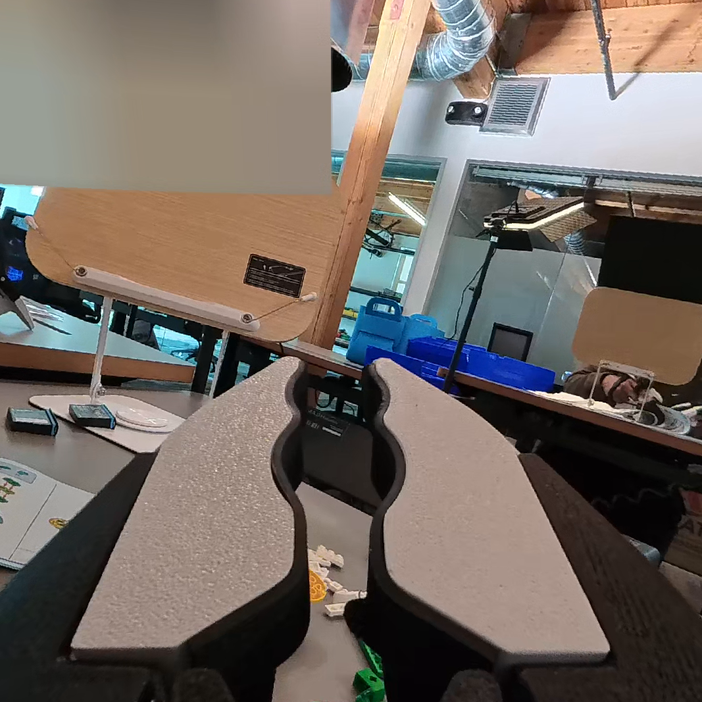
### Let me check the distance from point (x=404, y=264) to point (x=424, y=501). Use inches.
181.8 inches.

### Let me check the distance from point (x=597, y=623) to point (x=701, y=393). Use inches.
85.5 inches.

### Let me check the distance from point (x=378, y=597) to point (x=181, y=501). Use inches.
1.4 inches.

### Identify the one closer to the camera: point (x=701, y=393) or point (x=378, y=597).
Point (x=378, y=597).

